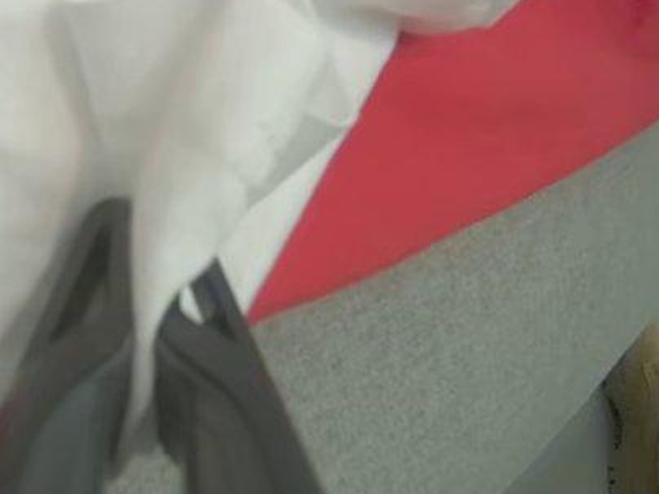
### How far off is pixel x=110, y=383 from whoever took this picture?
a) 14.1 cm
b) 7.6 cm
b)

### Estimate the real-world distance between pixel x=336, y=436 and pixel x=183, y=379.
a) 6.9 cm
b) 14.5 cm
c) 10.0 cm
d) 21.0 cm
c)

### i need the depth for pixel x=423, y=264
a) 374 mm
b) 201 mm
b)

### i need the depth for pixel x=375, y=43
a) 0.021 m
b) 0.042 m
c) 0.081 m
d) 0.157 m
d)

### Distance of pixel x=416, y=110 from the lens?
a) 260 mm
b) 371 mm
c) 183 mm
c)

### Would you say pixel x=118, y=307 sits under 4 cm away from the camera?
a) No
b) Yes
a)

